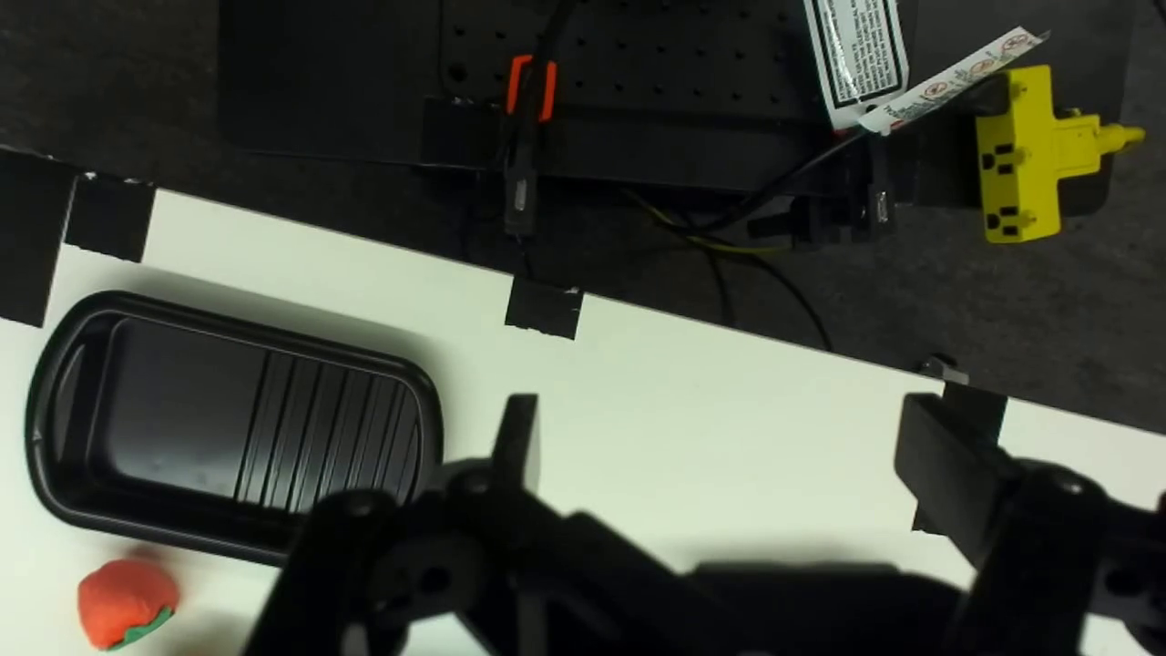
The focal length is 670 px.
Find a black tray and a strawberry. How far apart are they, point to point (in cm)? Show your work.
Black tray: pixel (229, 423), depth ≈ 46.8 cm
Strawberry: pixel (126, 601), depth ≈ 44.4 cm
Gap in the image plane ≈ 12.8 cm
Depth gap = 46.8 − 44.4 = 2.4 cm
Straight-line distance = √(gap in the image plane² + depth gap²) = √(12.8² + 2.4²) = 13.0 cm
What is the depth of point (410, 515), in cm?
11.4
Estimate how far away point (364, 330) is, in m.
0.466
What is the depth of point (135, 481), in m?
0.470
